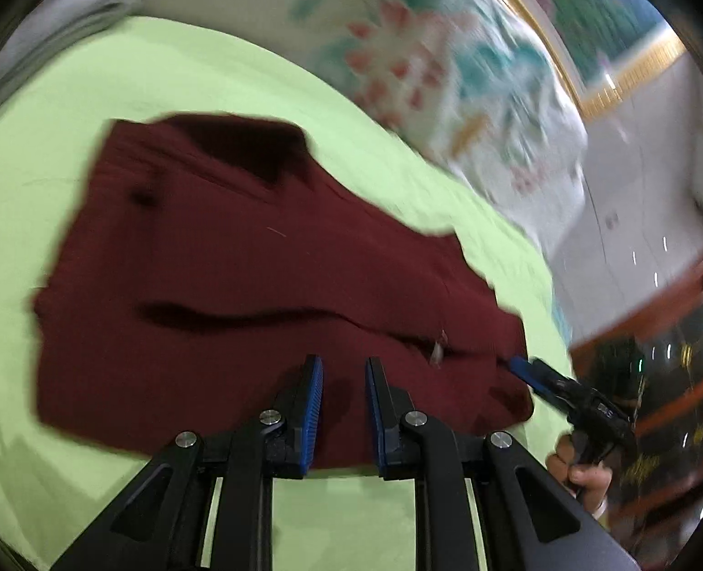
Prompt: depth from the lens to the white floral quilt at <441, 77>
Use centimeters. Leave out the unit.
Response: 35.0

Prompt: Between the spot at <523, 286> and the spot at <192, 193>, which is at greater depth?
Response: spot at <523, 286>

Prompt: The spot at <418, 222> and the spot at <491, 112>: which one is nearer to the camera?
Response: spot at <418, 222>

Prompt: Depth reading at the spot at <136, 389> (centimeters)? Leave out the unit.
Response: 9.3

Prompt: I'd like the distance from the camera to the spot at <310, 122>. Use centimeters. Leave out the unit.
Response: 28.7

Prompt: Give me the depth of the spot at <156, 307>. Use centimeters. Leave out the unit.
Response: 11.2

